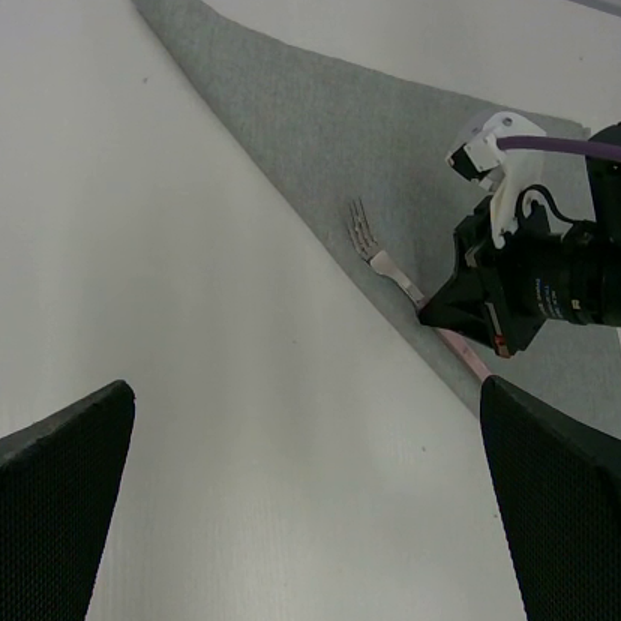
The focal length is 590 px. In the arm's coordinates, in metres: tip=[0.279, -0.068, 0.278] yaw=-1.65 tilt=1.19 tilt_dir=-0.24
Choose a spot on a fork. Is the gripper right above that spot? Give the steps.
Fork: pixel (366, 245)
Where the gripper would land: (148, 437)
Offset right in the picture: about 0.164 m
Offset up in the picture: about 0.159 m
Picture right, in the arm's axes = (cos(yaw), sin(yaw)) = (cos(-1.65), sin(-1.65)) = (-0.079, -0.997)
Picture up, in the arm's axes = (-sin(yaw), cos(yaw)) = (0.997, -0.079)
Move = offset right * picture right + offset up * picture up = 0.164 * (-0.079, -0.997) + 0.159 * (0.997, -0.079) = (0.146, -0.176) m
New position = tip + move = (0.279, -0.068) + (0.146, -0.176) = (0.425, -0.244) m
Distance to move = sqrt(0.146^2 + (-0.176)^2) = 0.229 m
Lined up (within 0.02 m)? 0.229 >= 0.02, so no
